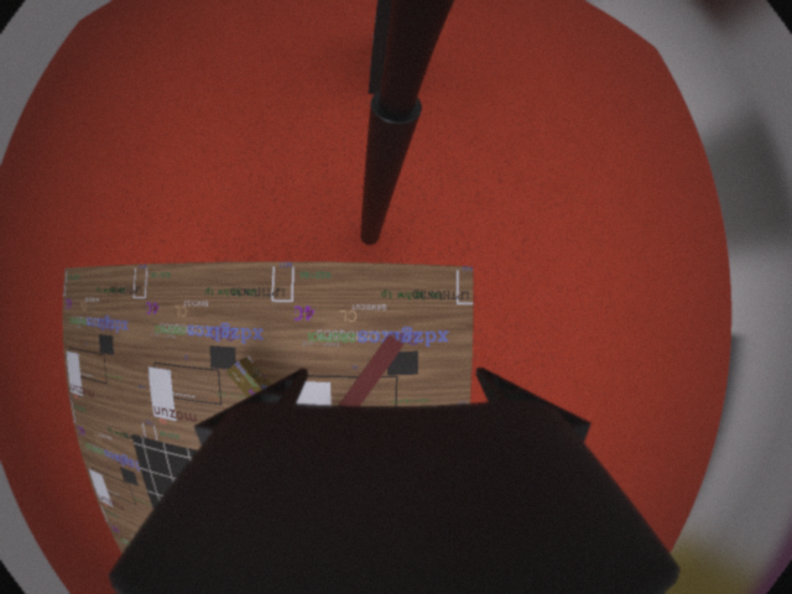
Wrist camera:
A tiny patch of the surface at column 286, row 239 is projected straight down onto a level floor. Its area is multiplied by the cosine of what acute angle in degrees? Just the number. 0
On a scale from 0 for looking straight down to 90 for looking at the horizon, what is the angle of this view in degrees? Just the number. 8
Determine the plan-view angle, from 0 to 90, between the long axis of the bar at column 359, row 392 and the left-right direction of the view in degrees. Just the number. 55
